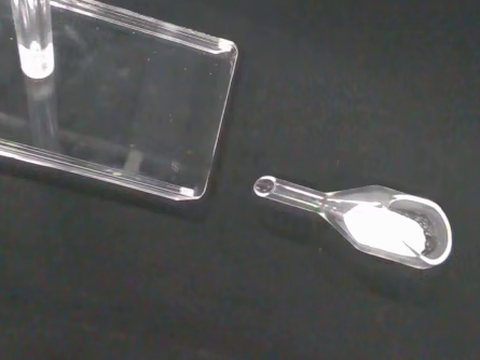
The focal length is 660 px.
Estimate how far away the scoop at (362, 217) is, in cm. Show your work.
Real size ≈ 10.7 cm
Opposite edges: (253, 185), (452, 243)
Size in the image = √((452 − 253)² + (243 − 185)²) = 207 px
Depth = focal length × real size ÷ size in the image = 660 × 10.7 ÷ 207 = 34.1 cm
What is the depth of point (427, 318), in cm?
34.0
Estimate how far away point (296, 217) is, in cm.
34.5
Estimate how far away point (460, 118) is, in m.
0.393
